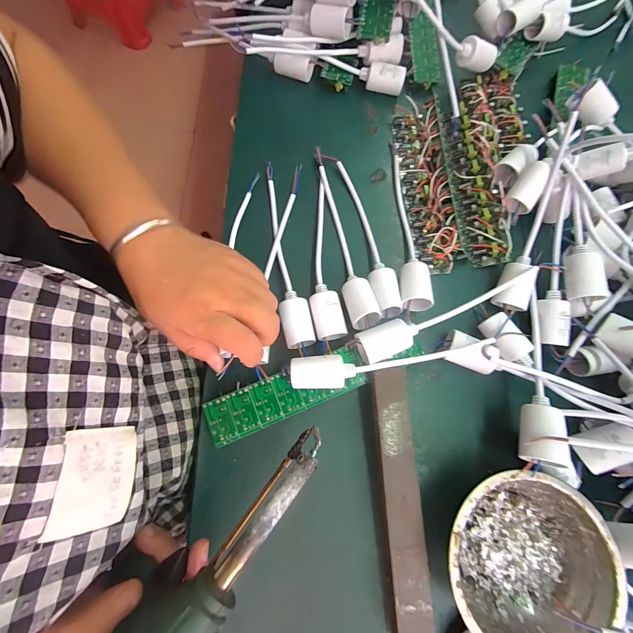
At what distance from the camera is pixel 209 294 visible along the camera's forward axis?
0.204 metres

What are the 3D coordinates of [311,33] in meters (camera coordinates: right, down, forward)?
(-0.006, -0.345, 0.354)

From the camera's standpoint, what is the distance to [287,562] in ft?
0.814

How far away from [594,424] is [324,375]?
0.229 meters

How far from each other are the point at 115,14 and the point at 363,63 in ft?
5.336

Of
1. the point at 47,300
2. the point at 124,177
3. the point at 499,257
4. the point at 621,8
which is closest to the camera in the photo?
the point at 47,300

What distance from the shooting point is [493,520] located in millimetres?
245

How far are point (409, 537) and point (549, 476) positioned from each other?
122 millimetres

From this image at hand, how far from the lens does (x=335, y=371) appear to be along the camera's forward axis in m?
0.246

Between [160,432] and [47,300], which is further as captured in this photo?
[160,432]

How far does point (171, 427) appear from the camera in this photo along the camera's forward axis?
0.248 meters

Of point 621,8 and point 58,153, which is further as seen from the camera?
point 621,8

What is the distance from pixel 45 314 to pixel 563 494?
1.246ft

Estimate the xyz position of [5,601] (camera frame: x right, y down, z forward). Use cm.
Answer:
(-14.9, 13.7, 13.9)

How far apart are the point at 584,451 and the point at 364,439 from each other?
0.596ft

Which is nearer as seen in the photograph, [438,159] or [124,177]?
[124,177]

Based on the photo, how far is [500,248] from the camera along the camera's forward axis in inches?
11.73

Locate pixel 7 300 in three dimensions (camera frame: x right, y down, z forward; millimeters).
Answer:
(-156, -8, 146)

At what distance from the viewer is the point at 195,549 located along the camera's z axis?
0.205 m

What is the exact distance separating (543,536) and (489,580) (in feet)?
0.191

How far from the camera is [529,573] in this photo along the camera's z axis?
23.6cm

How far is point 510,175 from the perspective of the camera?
1.002 ft

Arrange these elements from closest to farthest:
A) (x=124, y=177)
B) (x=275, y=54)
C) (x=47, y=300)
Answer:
(x=47, y=300)
(x=124, y=177)
(x=275, y=54)
